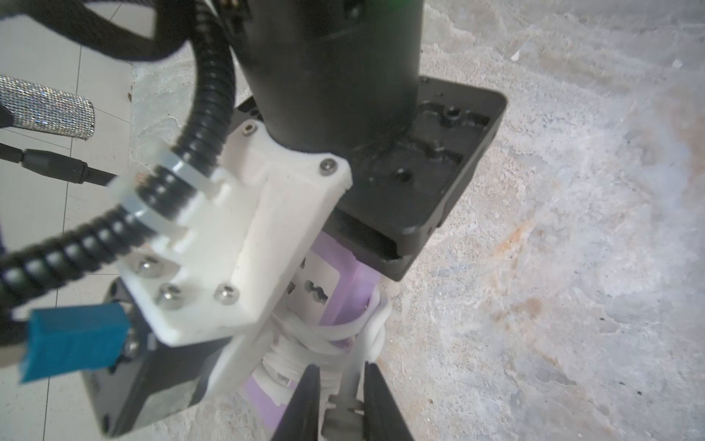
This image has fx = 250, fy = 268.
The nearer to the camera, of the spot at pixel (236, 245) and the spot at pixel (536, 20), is the spot at pixel (236, 245).
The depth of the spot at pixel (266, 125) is 8.5 centimetres.
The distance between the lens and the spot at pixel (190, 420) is 29.8 centimetres.
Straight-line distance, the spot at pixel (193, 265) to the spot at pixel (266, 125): 4.8 centimetres.
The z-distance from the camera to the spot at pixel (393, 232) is 7.1 centimetres.
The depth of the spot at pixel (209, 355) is 7.3 centimetres.
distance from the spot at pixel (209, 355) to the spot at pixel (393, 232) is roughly 6.4 centimetres
